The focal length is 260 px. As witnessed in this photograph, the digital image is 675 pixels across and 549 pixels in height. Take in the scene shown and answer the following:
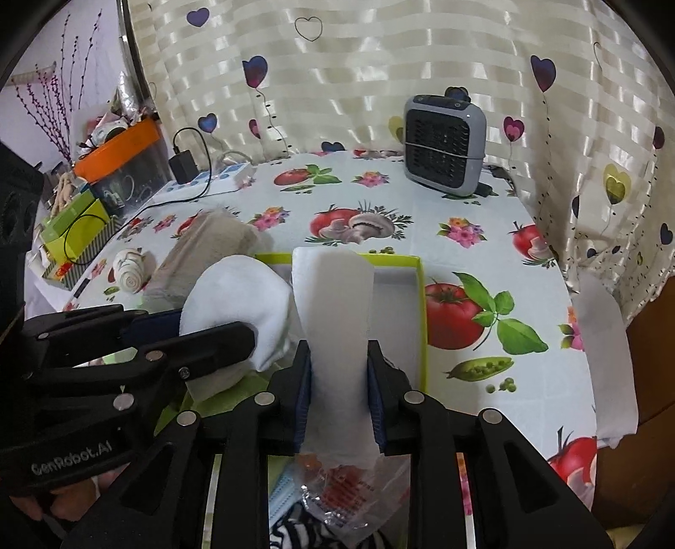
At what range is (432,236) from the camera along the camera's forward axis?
26.8 centimetres

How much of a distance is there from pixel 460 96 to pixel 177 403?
1.766 ft

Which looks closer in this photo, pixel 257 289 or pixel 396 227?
pixel 257 289

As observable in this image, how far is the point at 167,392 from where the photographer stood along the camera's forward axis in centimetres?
7.0

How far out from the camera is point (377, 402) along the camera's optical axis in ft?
0.26

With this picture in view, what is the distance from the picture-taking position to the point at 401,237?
27.3 centimetres

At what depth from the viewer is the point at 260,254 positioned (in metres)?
0.23

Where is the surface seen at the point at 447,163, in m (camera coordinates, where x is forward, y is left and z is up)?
(0.286, -0.144, 0.154)

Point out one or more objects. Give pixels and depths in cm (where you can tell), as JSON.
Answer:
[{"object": "table", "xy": [422, 211], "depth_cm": 30.3}, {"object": "green-rimmed box", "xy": [420, 321]}]

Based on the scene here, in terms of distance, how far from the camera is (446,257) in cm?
24.5

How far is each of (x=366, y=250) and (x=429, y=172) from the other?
6.27 inches

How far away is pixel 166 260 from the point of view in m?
0.21

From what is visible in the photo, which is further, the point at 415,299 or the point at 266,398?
the point at 415,299

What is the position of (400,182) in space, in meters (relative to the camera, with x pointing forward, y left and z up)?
(0.362, -0.097, 0.151)

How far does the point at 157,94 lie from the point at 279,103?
349 mm

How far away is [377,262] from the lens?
214 mm

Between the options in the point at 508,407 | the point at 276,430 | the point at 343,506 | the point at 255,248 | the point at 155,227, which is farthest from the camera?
the point at 155,227

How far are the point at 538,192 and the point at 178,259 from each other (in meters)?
0.58
